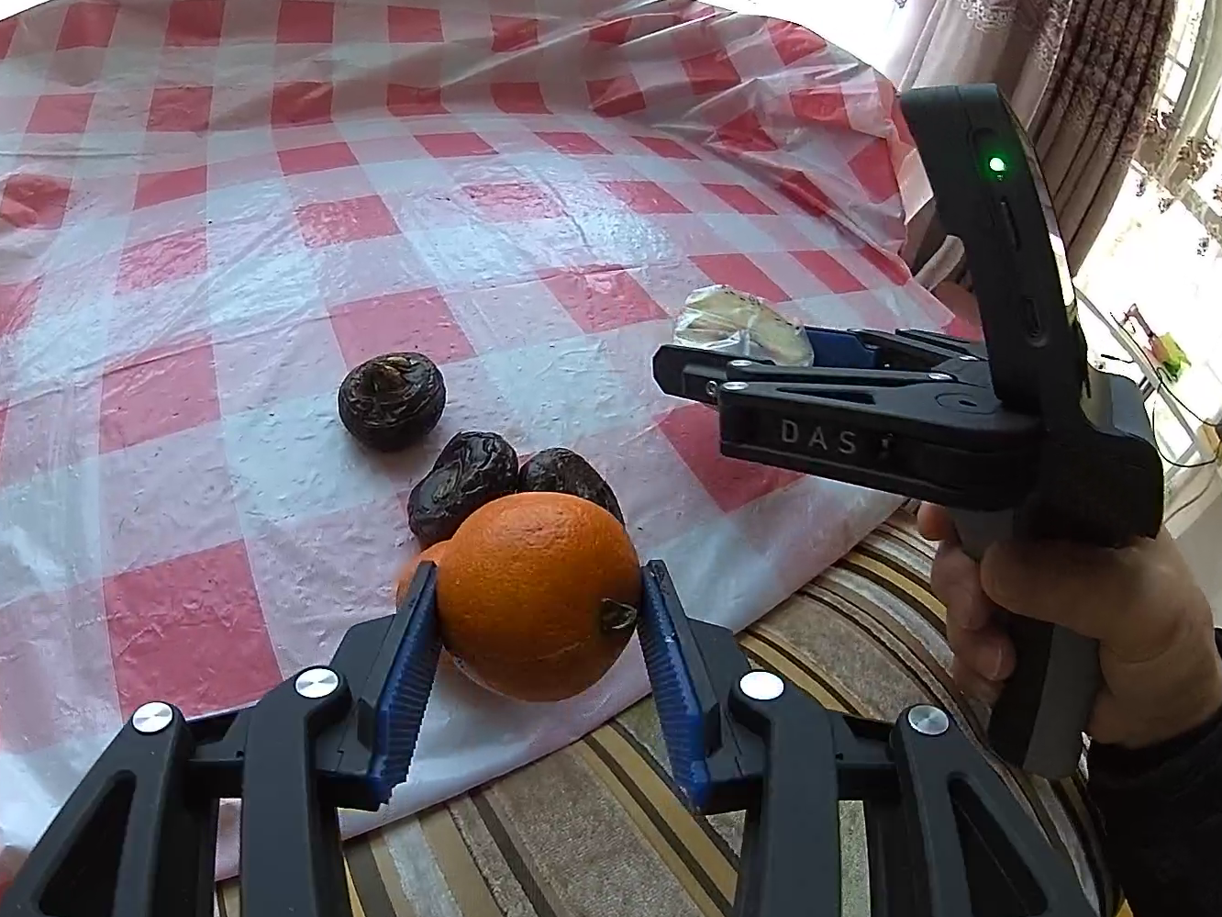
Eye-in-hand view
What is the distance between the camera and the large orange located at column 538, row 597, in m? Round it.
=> 0.10 m
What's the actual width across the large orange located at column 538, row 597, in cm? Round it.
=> 4 cm
